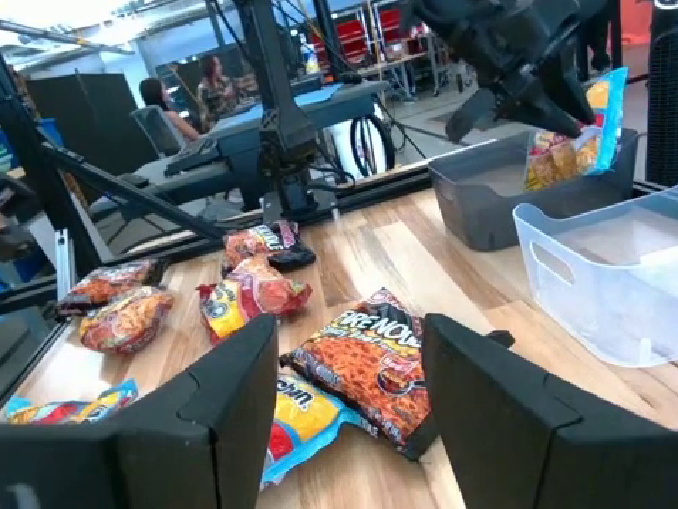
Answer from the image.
| the packet at [357, 359] left-right relation to gripper | Right. |
| the packet at [357, 359] forward distance from tips along the gripper's pointing direction | 17.9 cm. |
| the packet at [357, 359] vertical misalignment, end effector frame | Down by 12.5 cm. |
